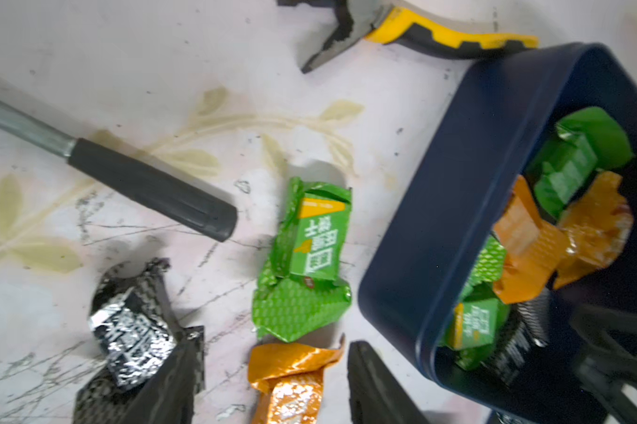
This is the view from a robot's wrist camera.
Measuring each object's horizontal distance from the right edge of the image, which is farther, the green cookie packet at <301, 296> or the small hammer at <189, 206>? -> the small hammer
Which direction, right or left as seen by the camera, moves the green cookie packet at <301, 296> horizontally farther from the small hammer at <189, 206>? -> right
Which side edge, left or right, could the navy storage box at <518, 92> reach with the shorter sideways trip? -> right
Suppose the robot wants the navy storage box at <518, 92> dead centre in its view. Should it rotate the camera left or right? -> right
